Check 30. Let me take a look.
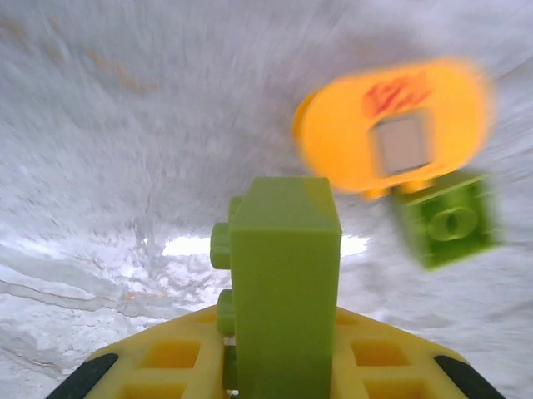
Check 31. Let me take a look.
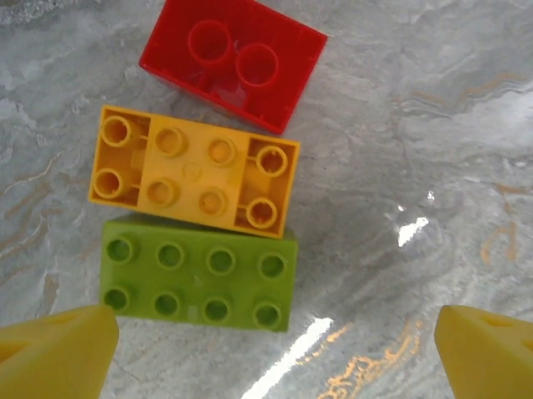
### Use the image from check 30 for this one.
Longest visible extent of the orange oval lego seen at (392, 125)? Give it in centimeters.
6.4 centimeters

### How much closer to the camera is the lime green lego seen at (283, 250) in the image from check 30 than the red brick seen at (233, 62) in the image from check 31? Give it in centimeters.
4.6 centimeters

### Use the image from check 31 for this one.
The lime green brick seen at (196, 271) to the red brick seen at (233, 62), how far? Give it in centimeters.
6.6 centimeters

